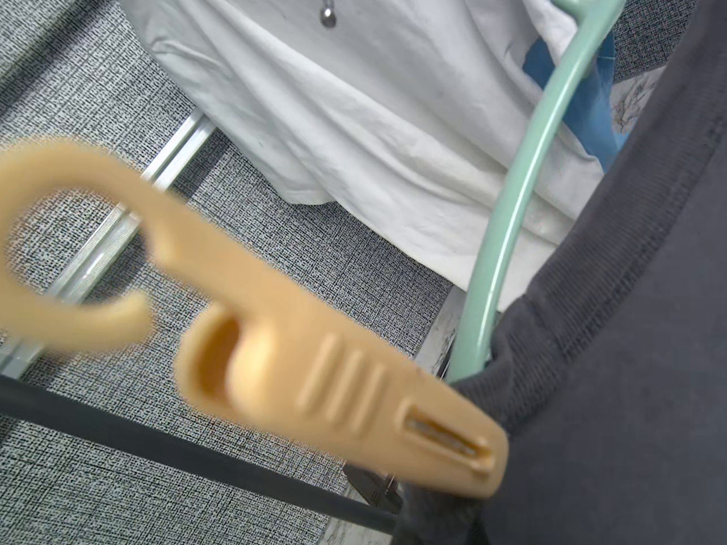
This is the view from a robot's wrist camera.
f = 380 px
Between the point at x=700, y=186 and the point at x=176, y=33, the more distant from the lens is the point at x=176, y=33.
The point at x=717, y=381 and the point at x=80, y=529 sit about 28 in from each other.
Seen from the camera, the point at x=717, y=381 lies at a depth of 3 in.
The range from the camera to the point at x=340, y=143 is 17 in.
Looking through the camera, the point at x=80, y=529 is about 22 in away.
